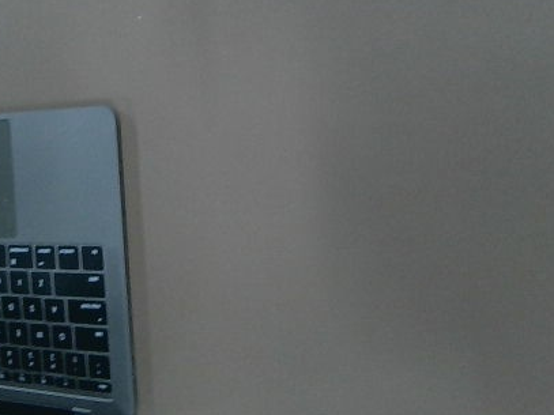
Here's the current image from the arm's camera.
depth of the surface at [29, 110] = 426 mm
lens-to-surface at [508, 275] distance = 342 mm
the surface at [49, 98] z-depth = 421 mm
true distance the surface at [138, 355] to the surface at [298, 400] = 111 mm
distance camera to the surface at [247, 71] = 375 mm
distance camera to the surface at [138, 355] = 419 mm
